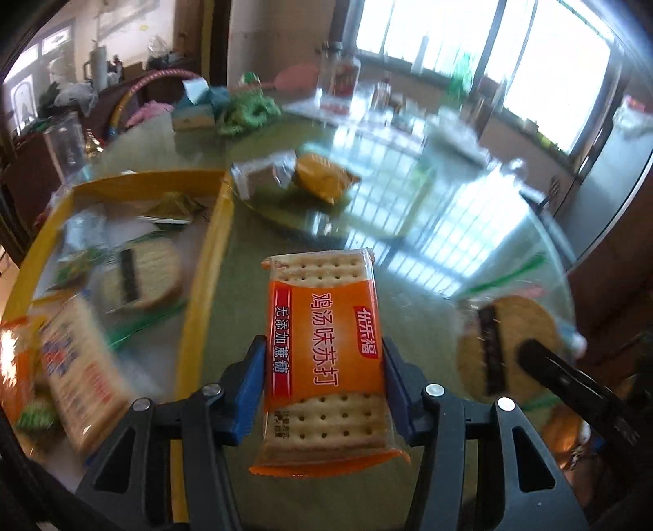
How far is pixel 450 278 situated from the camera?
0.934ft

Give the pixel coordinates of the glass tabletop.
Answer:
(429, 253)

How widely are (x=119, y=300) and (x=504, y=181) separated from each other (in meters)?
0.755

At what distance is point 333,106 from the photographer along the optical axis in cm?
52.7

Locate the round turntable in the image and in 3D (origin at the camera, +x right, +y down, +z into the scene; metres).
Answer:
(286, 213), at (-0.042, -0.071, 0.277)

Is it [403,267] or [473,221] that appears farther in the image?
[473,221]

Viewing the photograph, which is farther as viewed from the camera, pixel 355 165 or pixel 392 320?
pixel 355 165

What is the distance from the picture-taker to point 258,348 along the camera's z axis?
10.3 cm

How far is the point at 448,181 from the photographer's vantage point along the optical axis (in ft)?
1.312

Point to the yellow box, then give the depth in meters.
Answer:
(204,262), 0.162 meters

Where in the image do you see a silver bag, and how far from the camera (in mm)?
(261,178), 260 mm

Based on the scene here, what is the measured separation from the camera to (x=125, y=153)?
30.8 centimetres

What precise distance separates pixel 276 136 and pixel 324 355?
0.392 metres

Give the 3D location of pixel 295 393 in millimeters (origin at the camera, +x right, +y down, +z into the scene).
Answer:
(-11, 48, 96)

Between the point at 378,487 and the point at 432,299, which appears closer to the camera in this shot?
the point at 378,487

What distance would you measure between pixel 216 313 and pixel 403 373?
0.588ft

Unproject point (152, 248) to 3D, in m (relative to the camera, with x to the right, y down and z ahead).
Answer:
(-0.147, -0.023, 0.179)

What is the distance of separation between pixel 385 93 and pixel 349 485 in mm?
885

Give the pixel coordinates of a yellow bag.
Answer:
(325,180)

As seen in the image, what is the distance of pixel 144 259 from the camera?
0.169 meters

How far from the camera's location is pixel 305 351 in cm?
10.7

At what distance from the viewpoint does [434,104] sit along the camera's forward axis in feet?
3.789
